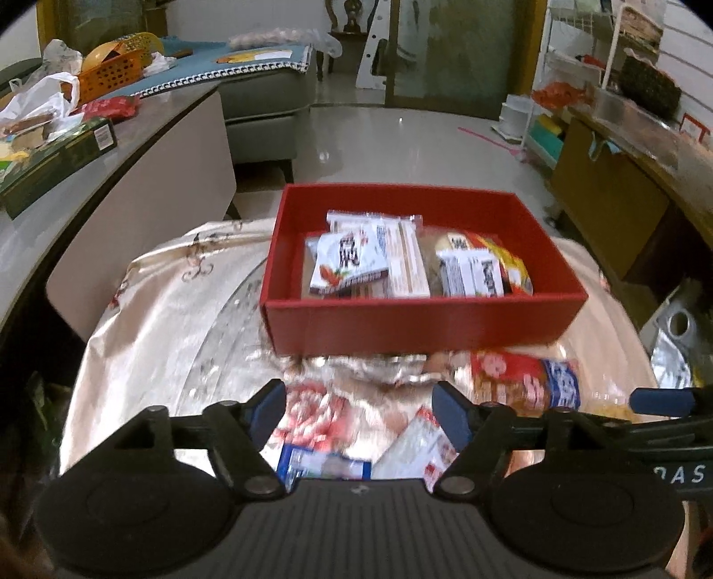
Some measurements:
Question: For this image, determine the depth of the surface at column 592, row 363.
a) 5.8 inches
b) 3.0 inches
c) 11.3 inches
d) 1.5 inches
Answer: c

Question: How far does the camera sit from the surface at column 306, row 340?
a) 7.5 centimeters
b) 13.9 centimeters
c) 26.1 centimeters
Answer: c

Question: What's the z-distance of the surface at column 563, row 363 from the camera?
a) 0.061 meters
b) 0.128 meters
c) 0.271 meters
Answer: c

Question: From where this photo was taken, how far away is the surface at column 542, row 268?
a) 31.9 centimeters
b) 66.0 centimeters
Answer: a

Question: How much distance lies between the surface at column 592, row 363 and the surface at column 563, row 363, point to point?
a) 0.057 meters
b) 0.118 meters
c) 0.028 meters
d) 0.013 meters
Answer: a

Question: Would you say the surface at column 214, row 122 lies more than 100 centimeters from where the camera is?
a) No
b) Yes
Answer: a

